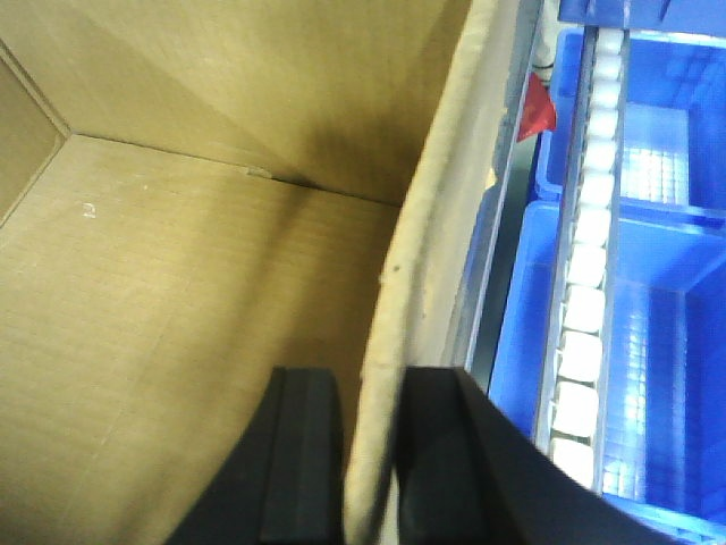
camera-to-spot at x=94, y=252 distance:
0.345 meters
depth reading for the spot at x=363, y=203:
0.342 meters
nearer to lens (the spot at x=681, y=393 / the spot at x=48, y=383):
The spot at x=48, y=383
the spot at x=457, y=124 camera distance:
0.115 meters
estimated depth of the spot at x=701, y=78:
0.947 meters
